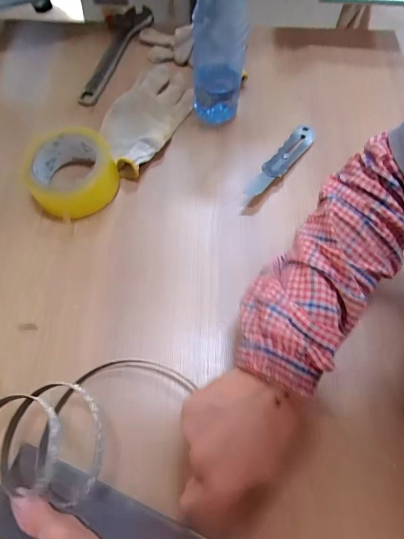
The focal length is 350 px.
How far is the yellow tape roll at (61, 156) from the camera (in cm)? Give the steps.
Edge pixels: (23, 175), (119, 175)
Real size ≈ 12.1 cm
Size in the image = 119 - 23 = 96 px
Distance from the camera = focal length * real size / size in the image = 350 * 12.1 / 96 = 44.1 cm
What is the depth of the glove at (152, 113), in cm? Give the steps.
Edge pixels: (184, 76), (114, 160)
Real size ≈ 16.3 cm
Size in the image = sqrt((184 - 114)^2 + (160 - 76)^2) = 109 px
Distance from the camera = focal length * real size / size in the image = 350 * 16.3 / 109 = 52.3 cm
